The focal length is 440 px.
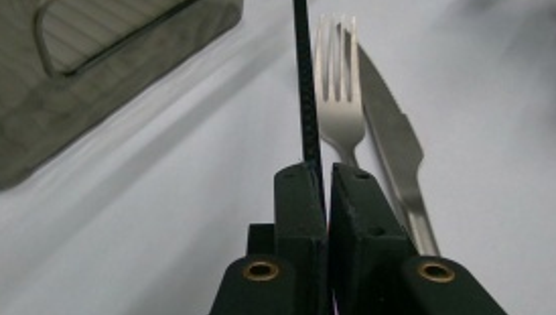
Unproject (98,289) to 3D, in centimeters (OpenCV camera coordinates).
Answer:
(-5.8, 4.3, 14.1)

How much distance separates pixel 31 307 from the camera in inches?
5.28

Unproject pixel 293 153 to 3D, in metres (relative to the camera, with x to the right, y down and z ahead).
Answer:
(0.007, -0.002, 0.187)

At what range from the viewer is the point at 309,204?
8.7 centimetres

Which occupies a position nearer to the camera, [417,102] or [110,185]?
[110,185]

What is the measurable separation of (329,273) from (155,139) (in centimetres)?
11.3

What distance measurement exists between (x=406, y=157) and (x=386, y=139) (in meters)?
0.012

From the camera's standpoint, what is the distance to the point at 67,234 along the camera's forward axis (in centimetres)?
15.1

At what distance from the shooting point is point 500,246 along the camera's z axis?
0.173 metres

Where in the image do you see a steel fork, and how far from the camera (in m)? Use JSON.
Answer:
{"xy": [337, 82], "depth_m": 0.218}

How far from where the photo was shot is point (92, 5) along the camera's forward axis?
0.146 metres

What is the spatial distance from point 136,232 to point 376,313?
4.02 inches

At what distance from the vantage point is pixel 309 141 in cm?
12.1

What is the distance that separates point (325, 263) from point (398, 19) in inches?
8.61

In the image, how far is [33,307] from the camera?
5.29 inches

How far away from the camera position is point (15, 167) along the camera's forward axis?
0.505ft

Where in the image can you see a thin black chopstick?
(303, 70)

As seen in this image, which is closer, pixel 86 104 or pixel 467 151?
pixel 86 104

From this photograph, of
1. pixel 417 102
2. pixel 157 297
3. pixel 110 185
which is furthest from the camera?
pixel 417 102
